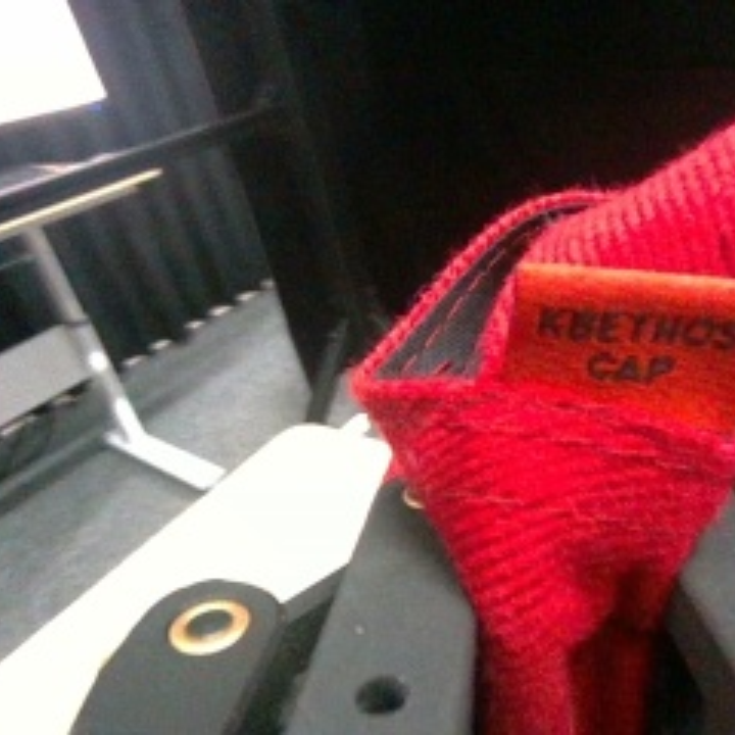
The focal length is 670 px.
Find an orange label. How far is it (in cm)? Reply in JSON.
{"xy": [638, 338], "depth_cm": 6.2}
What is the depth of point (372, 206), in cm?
150.9
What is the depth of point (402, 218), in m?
1.49
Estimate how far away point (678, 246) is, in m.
0.06
